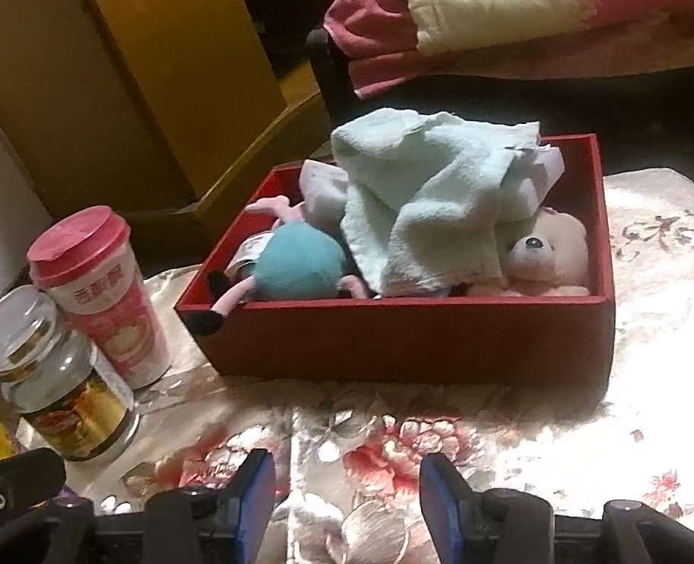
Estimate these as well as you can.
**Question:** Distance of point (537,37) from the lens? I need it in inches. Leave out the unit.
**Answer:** 19.6

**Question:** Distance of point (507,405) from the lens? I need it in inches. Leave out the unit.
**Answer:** 12.7

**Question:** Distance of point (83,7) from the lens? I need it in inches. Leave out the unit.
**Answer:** 28.0

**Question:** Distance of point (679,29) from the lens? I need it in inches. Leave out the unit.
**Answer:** 17.4

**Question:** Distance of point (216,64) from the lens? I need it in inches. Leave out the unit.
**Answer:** 37.8

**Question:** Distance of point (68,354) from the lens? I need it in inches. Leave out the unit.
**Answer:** 13.7

